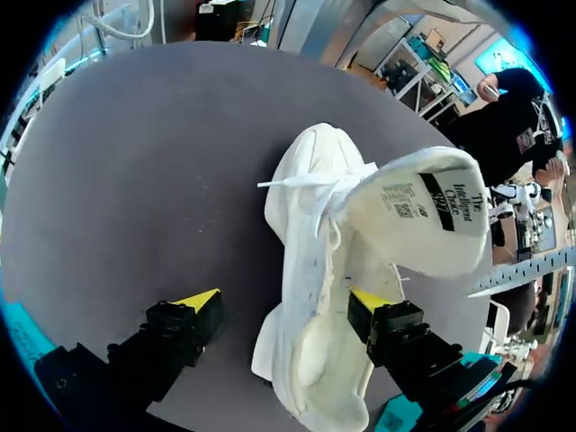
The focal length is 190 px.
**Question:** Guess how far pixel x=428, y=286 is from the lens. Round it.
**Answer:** The distance between the lens and pixel x=428, y=286 is 24 cm.

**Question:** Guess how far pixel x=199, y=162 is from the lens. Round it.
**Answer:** The distance between the lens and pixel x=199, y=162 is 19 cm.

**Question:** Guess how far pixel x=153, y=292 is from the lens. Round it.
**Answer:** The distance between the lens and pixel x=153, y=292 is 15 cm.

